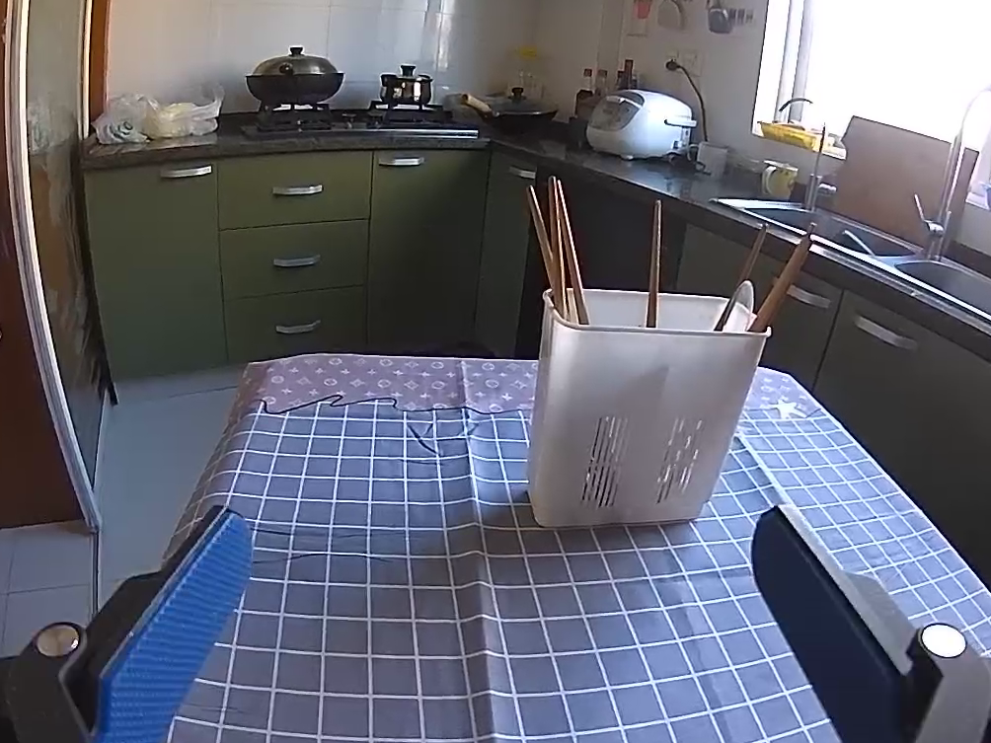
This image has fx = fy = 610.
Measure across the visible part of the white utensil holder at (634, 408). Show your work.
Physical span ~ 16.7 cm
Edges: (644, 292), (651, 522)
Span in the image = sqrt((651 - 644)**2 + (522 - 292)**2) = 230 px
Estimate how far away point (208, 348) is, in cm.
175.9
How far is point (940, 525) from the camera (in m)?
0.772
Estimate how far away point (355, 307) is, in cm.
195.3
